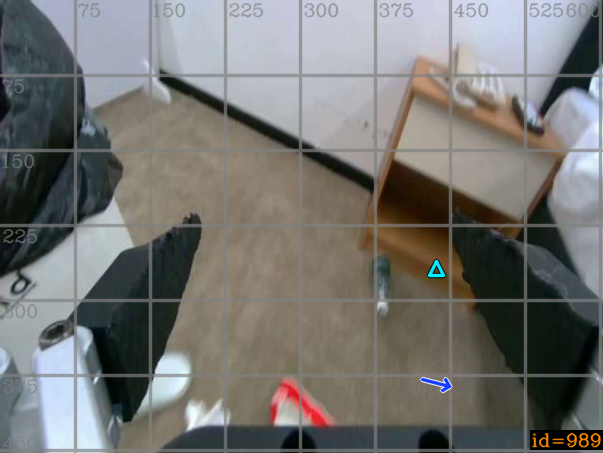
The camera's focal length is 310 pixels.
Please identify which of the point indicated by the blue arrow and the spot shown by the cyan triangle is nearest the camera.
point indicated by the blue arrow
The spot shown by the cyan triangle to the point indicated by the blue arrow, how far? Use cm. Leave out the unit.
28.9
